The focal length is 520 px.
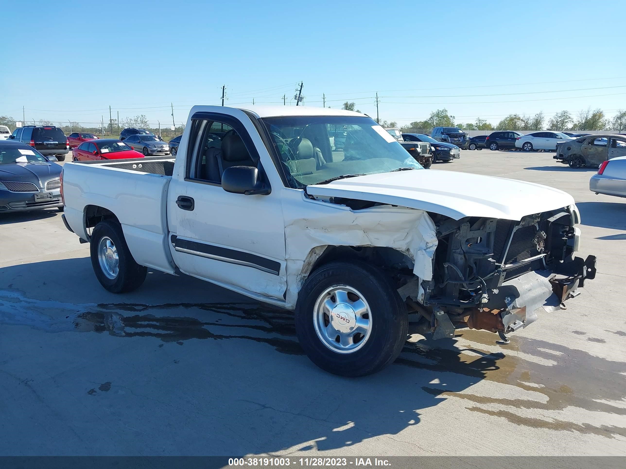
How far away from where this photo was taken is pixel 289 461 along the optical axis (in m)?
3.08

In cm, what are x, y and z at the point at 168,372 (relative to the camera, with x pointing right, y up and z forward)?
(-118, -112, 422)

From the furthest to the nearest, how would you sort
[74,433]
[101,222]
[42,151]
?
[42,151]
[101,222]
[74,433]

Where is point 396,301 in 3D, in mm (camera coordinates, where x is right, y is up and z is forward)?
(607, -485, 3771)

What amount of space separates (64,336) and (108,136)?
6522cm

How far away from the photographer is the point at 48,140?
87.0 feet

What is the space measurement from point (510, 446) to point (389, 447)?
750mm

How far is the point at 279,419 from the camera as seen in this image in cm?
351

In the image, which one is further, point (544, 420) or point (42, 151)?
point (42, 151)

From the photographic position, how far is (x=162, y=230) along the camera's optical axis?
17.5 ft

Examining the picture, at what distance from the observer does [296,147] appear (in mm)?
4637

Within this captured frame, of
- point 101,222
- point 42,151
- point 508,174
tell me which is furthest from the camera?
point 42,151

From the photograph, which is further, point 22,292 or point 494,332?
point 22,292

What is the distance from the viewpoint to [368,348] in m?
3.85

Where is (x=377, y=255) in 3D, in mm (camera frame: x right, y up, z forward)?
(517, -164, 4137)

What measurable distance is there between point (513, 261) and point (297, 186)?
183 centimetres

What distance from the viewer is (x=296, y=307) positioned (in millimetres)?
4242

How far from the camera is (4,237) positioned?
950 cm

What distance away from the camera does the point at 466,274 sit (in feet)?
11.8

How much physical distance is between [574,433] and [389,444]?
1210mm

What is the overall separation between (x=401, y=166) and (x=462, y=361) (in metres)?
1.92

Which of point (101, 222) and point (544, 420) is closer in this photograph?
point (544, 420)

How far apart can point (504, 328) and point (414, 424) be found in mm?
923
